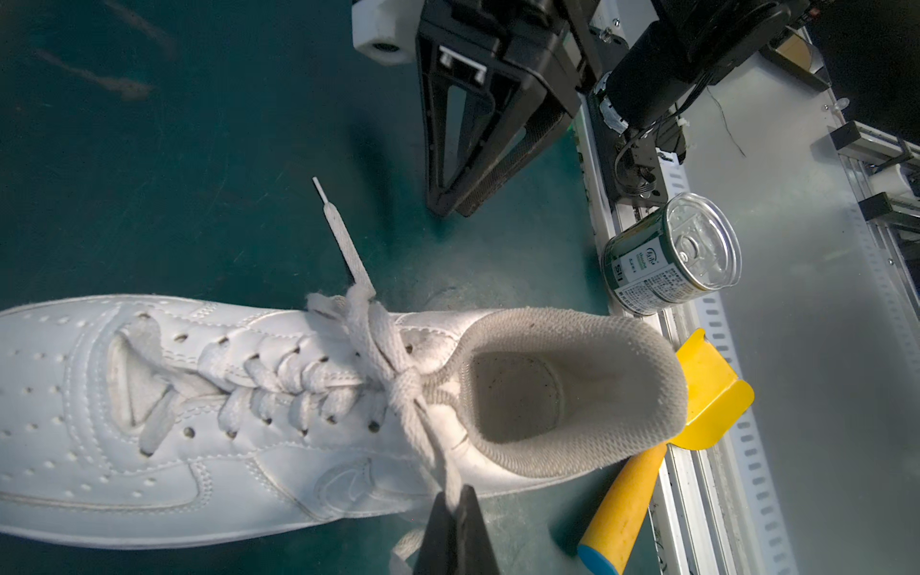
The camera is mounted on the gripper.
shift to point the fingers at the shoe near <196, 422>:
Left 8.3 centimeters, then up 1.2 centimeters.
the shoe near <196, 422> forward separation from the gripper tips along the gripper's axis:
1.9 centimeters.
